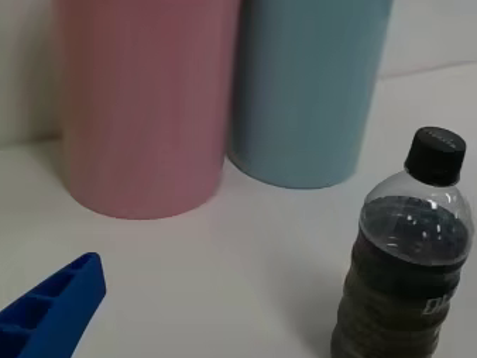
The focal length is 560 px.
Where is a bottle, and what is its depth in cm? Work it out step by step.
Location: (404, 288)
Endpoints: (352, 251), (459, 276)
Span in the image = √((459 − 352)² + (276 − 251)²) = 110 px
Real span ≈ 6.5 cm
Depth = focal length × real span / span in the image = 560 × 6.5 / 110 = 33.1 cm
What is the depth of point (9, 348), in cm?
11.3
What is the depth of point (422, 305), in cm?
32.4
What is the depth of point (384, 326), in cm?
33.4
